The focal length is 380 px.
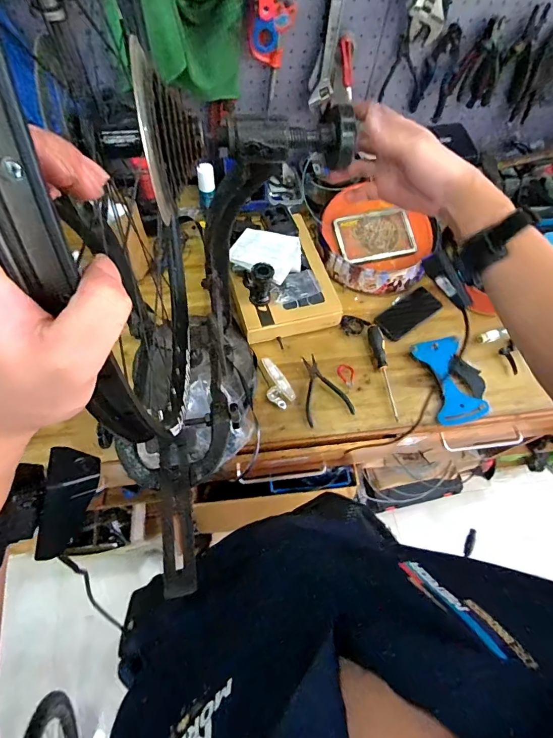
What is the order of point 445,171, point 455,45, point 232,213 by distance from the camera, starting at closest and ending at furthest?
point 445,171
point 232,213
point 455,45

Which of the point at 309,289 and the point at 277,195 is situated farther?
the point at 277,195

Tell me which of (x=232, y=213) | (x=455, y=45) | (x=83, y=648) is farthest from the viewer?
(x=83, y=648)

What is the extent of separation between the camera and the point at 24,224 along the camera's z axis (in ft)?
0.498

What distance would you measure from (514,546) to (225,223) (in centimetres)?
152.3

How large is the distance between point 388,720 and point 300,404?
2.030 ft

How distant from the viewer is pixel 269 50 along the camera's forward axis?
0.822m

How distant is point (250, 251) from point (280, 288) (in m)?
0.104

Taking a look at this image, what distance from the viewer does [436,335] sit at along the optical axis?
0.922m

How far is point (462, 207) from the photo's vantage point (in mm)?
384

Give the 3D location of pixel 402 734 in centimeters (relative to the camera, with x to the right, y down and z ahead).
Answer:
(6.2, 18.1, 19.0)

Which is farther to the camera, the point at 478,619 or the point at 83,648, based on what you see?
the point at 83,648

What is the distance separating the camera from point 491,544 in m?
1.416

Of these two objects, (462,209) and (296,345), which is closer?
(462,209)

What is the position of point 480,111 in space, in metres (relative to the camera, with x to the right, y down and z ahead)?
(0.540, -0.681, 1.017)

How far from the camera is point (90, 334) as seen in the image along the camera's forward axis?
15.6cm

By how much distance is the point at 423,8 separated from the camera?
747 mm

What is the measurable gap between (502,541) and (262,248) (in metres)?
1.359

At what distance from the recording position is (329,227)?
37.24 inches

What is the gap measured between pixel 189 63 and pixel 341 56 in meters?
0.327

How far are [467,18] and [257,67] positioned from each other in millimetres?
477

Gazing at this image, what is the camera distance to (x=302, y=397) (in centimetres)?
81.2

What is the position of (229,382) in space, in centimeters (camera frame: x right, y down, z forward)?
(-9.3, 2.8, 76.8)
